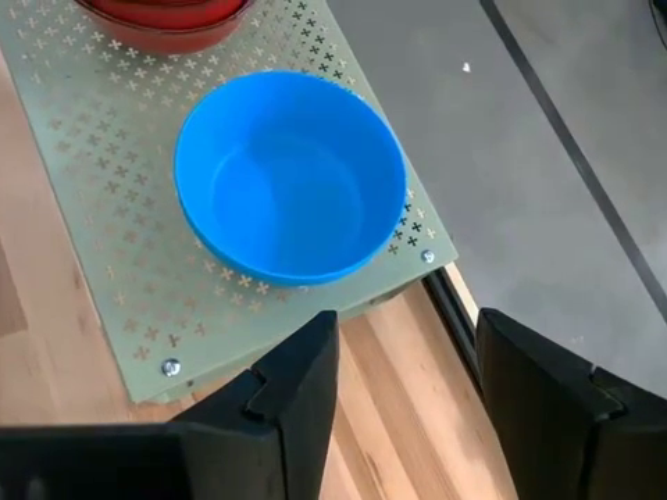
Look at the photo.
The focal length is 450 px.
aligned with the blue bowl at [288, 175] within 3 cm? (Y/N)
N

Still short of the blue bowl after the jaws advance 30 cm straight ahead? (Y/N)
N

